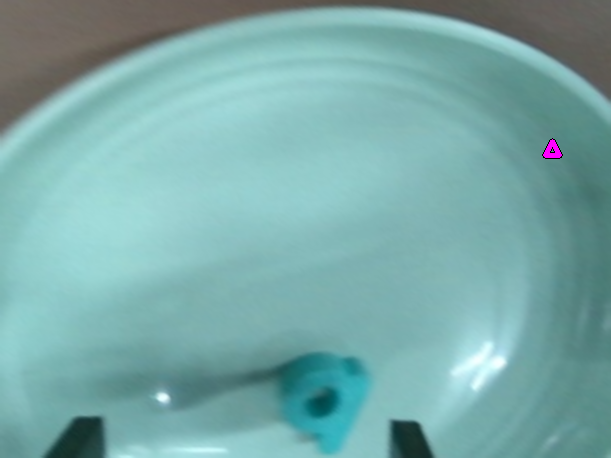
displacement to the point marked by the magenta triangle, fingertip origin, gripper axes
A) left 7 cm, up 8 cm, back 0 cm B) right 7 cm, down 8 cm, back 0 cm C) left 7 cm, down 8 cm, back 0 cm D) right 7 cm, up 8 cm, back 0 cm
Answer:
D
